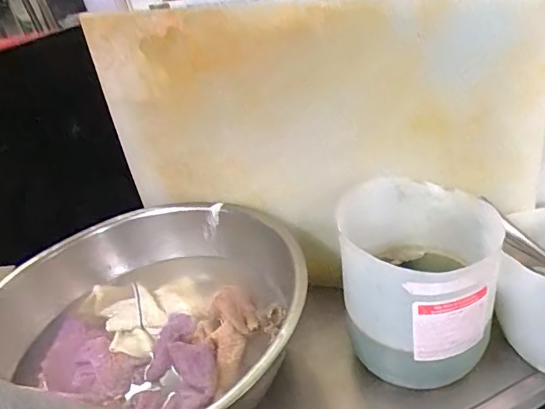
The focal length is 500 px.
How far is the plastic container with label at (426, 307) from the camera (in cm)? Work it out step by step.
Edges: (419, 180), (419, 389)
Real span ≈ 21.7 cm
Span in pixels = 389 − 180 = 209 px
Depth = focal length × real span ÷ span in pixels = 500 × 21.7 ÷ 209 = 51.9 cm
